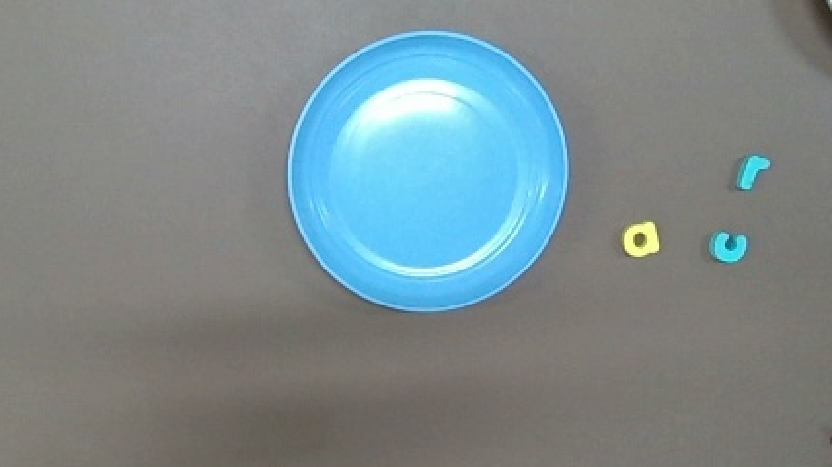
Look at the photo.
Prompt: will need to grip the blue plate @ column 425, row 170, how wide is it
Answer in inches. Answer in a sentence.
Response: The span of the blue plate @ column 425, row 170 from edge to edge is 8 in.

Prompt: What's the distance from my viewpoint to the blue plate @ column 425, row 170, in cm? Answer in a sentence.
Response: In this image, the depth of the blue plate @ column 425, row 170 is roughly 55 cm.

